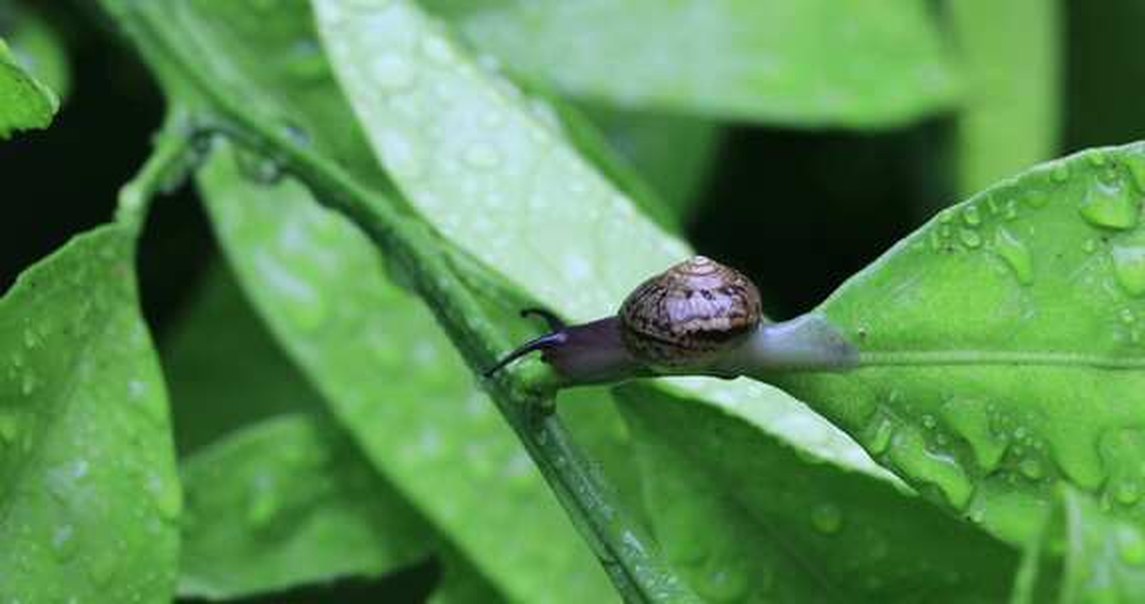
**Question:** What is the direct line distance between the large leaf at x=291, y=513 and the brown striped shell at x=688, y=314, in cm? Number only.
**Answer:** 8.3

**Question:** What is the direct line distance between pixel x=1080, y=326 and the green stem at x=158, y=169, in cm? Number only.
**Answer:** 9.2

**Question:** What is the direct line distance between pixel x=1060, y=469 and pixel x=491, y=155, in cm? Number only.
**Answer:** 7.4

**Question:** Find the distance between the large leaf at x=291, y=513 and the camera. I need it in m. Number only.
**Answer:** 0.263

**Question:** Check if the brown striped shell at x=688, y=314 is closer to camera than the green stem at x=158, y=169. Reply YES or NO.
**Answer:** YES

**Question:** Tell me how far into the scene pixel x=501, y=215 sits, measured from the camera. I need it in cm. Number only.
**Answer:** 24.1

